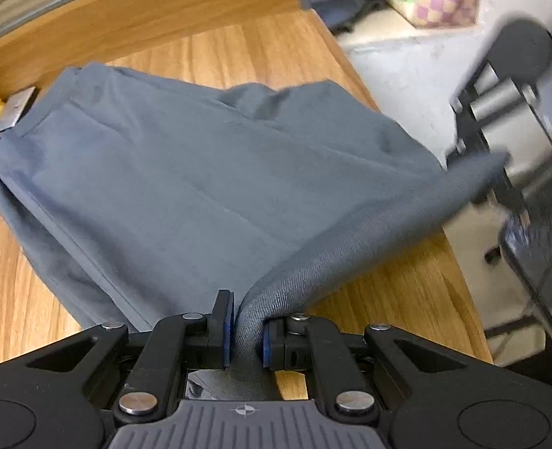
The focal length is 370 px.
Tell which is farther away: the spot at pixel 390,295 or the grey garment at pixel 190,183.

grey garment at pixel 190,183

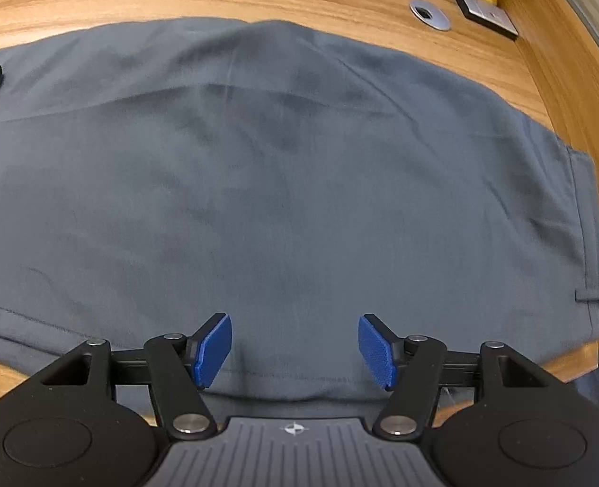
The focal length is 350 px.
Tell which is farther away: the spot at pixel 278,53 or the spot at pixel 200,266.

spot at pixel 278,53

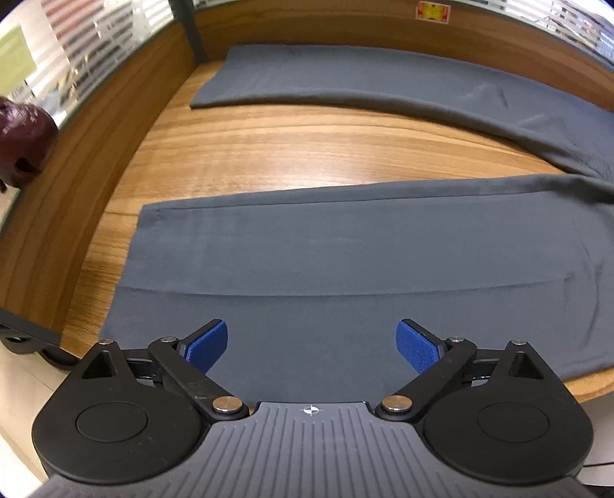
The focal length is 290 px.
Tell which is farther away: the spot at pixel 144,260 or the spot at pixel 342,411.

spot at pixel 144,260

